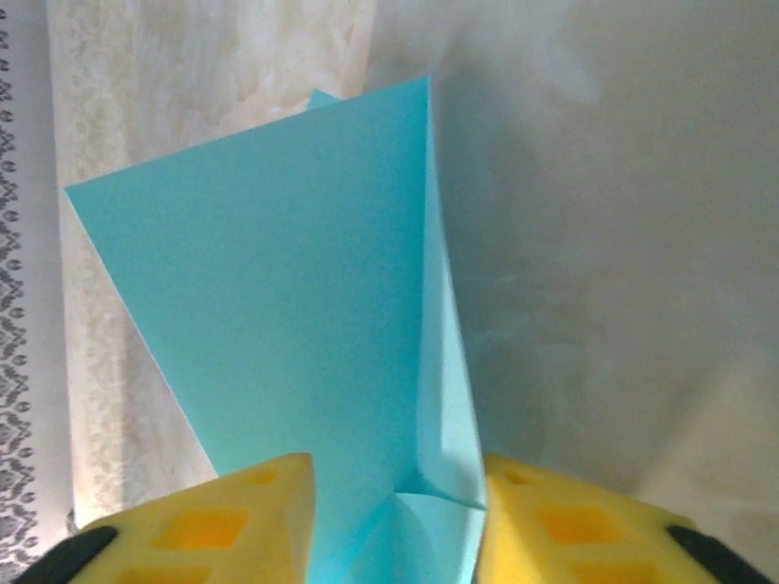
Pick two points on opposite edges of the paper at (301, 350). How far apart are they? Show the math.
True size ≈ 6.9 cm
Edge pixels: (161, 370), (457, 328)
Apparent size = sqrt((457 - 161)^2 + (370 - 328)^2) = 299 px
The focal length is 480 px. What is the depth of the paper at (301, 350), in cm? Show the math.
Distance from the camera = focal length * true size / apparent size = 480 * 6.9 / 299 = 11.1 cm
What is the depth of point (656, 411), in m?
0.085
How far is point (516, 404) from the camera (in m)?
0.107
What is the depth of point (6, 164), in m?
0.573
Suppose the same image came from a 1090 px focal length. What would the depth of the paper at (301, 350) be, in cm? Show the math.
Distance from the camera = focal length * true size / apparent size = 1090 * 6.9 / 299 = 25.2 cm
